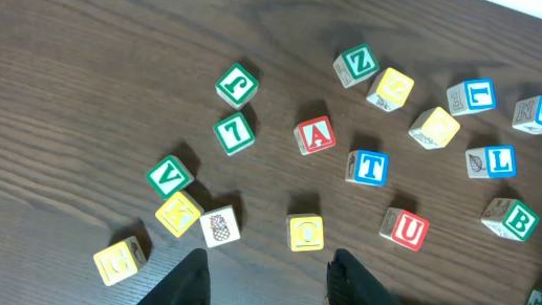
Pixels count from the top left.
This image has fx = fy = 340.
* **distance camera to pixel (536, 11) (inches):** 15
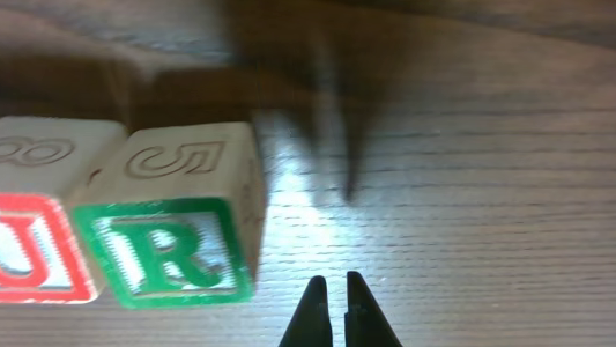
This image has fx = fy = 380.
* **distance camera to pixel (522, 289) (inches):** 5
